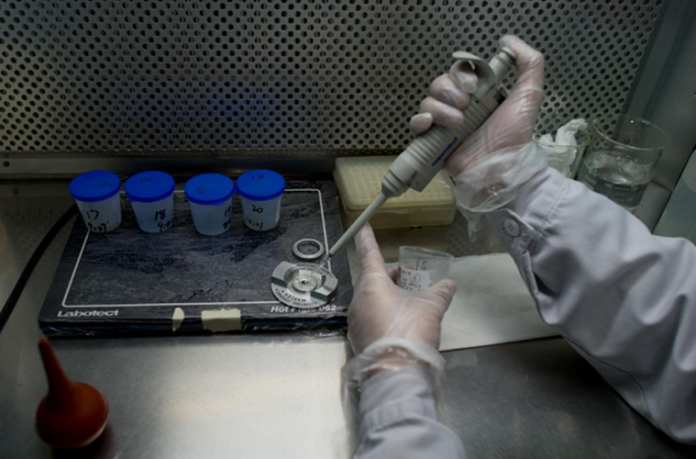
the blue screw cap located at (94, 185) ↔ the glass beaker located at (622, 158) distance: 0.60 metres.
nearer to lens (the latex glove located at (496, 136) / the white pipette tip box): The latex glove.
the blue screw cap located at (94, 185) distance to camera: 0.74 metres.
